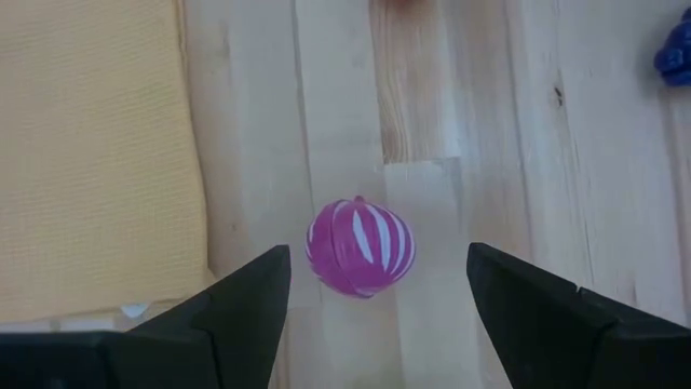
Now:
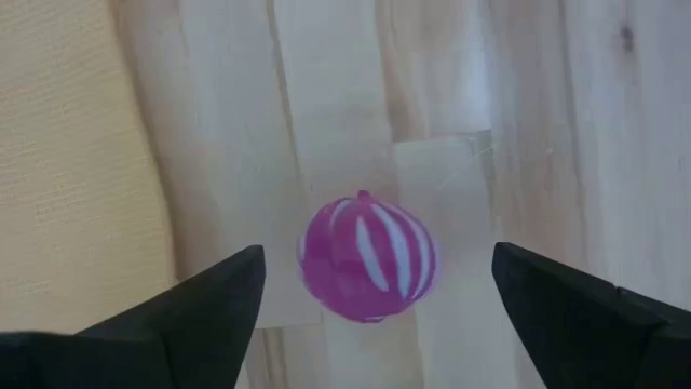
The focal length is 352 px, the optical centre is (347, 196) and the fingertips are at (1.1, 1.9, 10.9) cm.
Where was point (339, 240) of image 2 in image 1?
[339, 228]
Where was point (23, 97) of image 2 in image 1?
[107, 114]
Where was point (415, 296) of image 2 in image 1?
[395, 270]
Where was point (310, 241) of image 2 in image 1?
[317, 229]
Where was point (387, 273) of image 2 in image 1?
[374, 253]
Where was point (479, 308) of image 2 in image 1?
[449, 301]
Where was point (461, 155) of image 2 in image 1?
[437, 175]
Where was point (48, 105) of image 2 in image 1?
[125, 120]
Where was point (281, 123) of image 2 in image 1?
[299, 145]
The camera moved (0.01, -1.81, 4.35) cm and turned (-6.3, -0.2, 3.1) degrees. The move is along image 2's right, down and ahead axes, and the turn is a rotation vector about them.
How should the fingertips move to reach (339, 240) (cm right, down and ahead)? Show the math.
Match in image 1: (339, 228)
Lens distortion: small
Corrected for the turn = (339, 228) rotated by (6.3, 0.2, -3.1) degrees = (341, 190)
Disparity in y = 190 − 240 = -50 px
Pixels from centre = 190 − 196 = -6 px
Depth = (focal length × move down − pixels from centre × move ahead) / disparity = (352 × (-1.81) − (-6) × 4.35) / (-50) = (-637.12 − (-26.1)) / (-50) = -611.02 / (-50) = 12.2 cm
Right of the camera = (x − centre x) × depth / focal length = (339 − 347) × 12.2 / 352 = -0.3 cm
Down from the camera = (y − centre y) × depth / focal length = (240 − 196) × 12.2 / 352 = 1.5 cm
Offset = (right, down, depth) − fingertips = (-0.3, 1.5, 12.2) − (1.1, 1.9, 10.9) = (-1.4, -0.4, 1.3) cm
Between the fingers? maybe
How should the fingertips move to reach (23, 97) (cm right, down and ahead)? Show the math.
Match in image 1: (107, 114)
Lens distortion: small
Corrected for the turn = (107, 114) rotated by (6.3, 0.2, -3.1) degrees = (96, 86)
Disparity in x = 96 − 23 = 73 px
Pixels from centre = 96 − 347 = -251 px
Depth = (focal length × move right − pixels from centre × move ahead) / disparity = (352 × 0.01 − (-251) × 4.35) / 73 = (3.52 − (-1091.85)) / 73 = 1095.37 / 73 = 15.0 cm
Right of the camera ≈ -14.0 cm
Down from the camera ≈ -4.2 cm
Offset = (right, down, depth) − fingertips = (-14.0, -4.2, 15.0) − (1.1, 1.9, 10.9) = (-15.1, -6.1, 4.1) cm
Between the fingers? no
